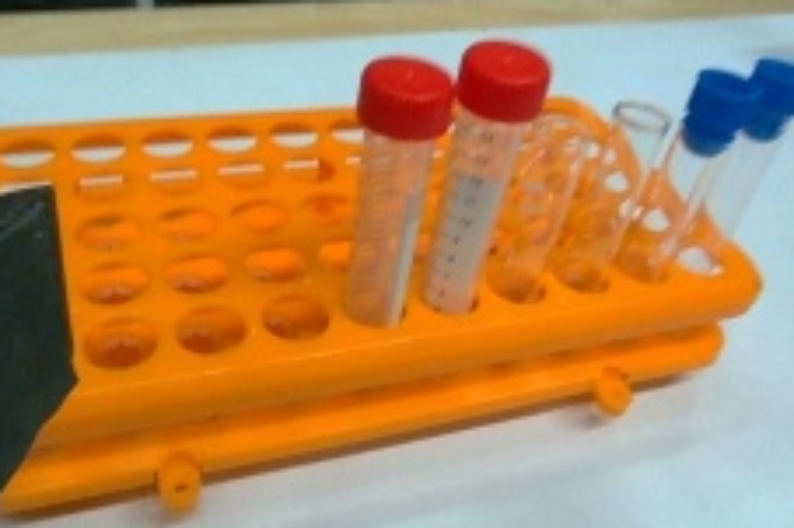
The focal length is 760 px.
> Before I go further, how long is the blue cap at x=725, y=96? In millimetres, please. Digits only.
23
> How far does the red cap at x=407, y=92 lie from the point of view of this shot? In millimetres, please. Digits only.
168
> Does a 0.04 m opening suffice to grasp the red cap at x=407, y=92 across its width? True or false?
true
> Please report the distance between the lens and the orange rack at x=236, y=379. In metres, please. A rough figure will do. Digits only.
0.19
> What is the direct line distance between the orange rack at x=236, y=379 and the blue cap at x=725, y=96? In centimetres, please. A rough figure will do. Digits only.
14
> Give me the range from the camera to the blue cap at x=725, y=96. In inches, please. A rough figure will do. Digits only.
8
